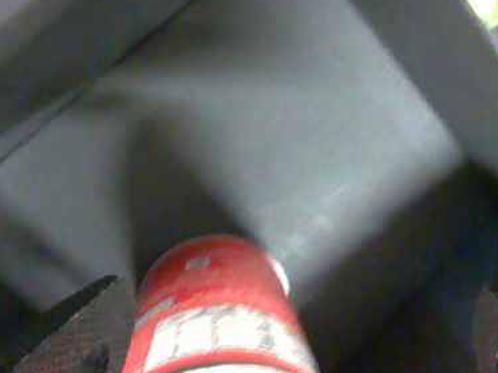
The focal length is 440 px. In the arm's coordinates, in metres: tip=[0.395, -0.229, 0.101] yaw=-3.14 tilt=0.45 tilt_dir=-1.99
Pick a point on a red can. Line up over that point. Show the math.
Red can: pixel (218, 332)
Going straight down, the gripper lands at: (253, 208)
Offset right in the picture: about -0.017 m
Offset up in the picture: about -0.018 m
Picture right, in the arm's axes = (cos(yaw), sin(yaw)) = (cos(-3.14), sin(-3.14)) = (-1.000, -0.002)
Picture up, in the arm's axes = (-sin(yaw), cos(yaw)) = (0.002, -1.000)
Move = offset right * picture right + offset up * picture up = -0.017 * (-1.000, -0.002) + (-0.018) * (0.002, -1.000) = (0.017, 0.018) m
Target = tip + move = (0.395, -0.229) + (0.017, 0.018) = (0.412, -0.211) m
Length of the move = sqrt(0.017^2 + 0.018^2) = 0.025 m
Lined up before moving (within 0.02 m)? 0.025 >= 0.02, so no
